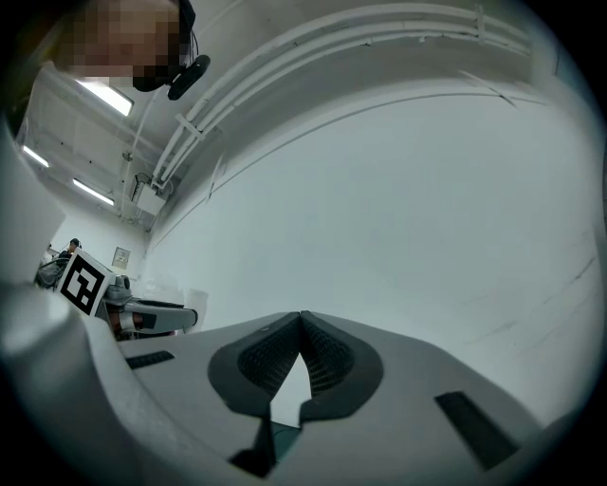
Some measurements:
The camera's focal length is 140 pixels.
### Which is farther out, the point at (180, 296) or the point at (330, 135)?
the point at (180, 296)

### Of the point at (340, 125) and the point at (189, 157), which lies nearer to the camera?
the point at (340, 125)

### What's the depth to the point at (216, 178)? Report lengths in m.
about 1.300 m

### the depth at the point at (201, 127)? Report lengths in m.
about 1.067 m

